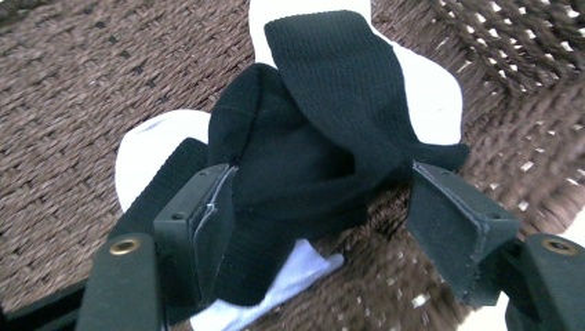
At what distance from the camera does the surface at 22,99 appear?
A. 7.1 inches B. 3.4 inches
A
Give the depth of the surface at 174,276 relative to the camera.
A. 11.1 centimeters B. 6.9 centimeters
B
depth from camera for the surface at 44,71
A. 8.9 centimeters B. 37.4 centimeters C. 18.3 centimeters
C
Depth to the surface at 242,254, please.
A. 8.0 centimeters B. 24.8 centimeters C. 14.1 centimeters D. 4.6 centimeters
C
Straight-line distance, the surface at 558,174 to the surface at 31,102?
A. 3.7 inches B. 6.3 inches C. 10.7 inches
C
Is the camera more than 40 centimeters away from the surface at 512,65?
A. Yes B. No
B
